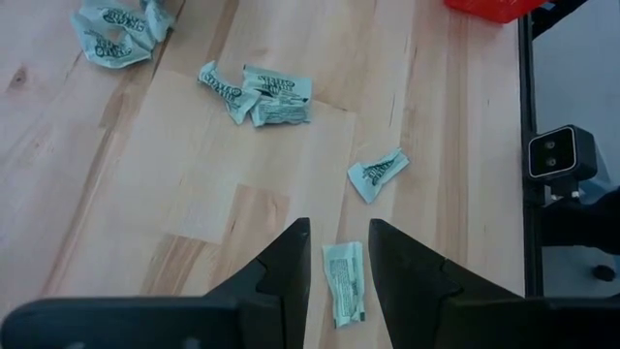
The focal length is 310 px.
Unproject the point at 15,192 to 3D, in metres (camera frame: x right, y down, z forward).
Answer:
(-0.199, 0.010, 0.207)

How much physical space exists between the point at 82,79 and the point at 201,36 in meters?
0.10

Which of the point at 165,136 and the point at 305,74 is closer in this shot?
the point at 165,136

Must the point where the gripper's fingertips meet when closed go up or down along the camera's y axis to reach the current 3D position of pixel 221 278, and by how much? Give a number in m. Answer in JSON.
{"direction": "down", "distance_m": 0.054}

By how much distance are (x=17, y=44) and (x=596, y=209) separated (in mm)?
1199

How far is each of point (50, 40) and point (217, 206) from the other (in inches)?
7.17

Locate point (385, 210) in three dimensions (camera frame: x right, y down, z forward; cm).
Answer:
(6.3, 2.9, 27.2)

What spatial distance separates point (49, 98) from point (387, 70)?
0.29m

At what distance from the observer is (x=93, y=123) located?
23.1cm

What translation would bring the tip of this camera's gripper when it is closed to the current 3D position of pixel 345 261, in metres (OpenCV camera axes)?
(0.016, 0.047, 0.139)

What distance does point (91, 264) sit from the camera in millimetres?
207

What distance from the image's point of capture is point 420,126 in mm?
306

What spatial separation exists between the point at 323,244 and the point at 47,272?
0.19 m

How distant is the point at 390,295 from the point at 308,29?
0.28 metres

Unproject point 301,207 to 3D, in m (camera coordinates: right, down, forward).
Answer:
(-0.009, 0.025, 0.254)

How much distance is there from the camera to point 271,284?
0.06 meters

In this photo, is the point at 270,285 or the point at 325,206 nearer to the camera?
the point at 270,285

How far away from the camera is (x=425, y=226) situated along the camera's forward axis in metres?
0.28

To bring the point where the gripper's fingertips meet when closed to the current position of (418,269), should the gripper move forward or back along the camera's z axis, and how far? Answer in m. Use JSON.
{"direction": "back", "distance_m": 0.040}

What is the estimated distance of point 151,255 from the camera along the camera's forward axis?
0.22m

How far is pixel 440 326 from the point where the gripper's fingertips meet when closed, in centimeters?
5.3

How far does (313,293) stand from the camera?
23.8 centimetres

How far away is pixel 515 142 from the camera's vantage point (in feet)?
1.09

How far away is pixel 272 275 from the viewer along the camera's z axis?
0.218 feet

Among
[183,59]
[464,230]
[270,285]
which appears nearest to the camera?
[270,285]

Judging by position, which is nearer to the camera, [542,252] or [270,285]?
[270,285]

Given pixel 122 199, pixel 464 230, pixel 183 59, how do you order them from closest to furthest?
pixel 122 199 → pixel 183 59 → pixel 464 230
